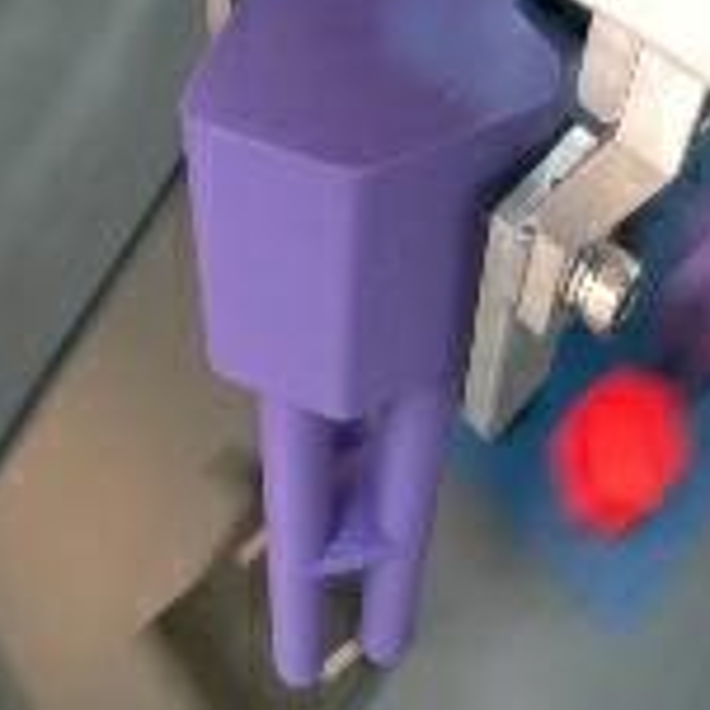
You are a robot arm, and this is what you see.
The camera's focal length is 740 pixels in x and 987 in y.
* **the spot at pixel (641, 364) depth value:** 36.9 centimetres
* **viewer distance to the spot at pixel (519, 307):** 11.3 centimetres
* **the spot at pixel (185, 2) distance to camera:** 50.0 centimetres
* **depth at the spot at pixel (166, 190):** 52.8 centimetres
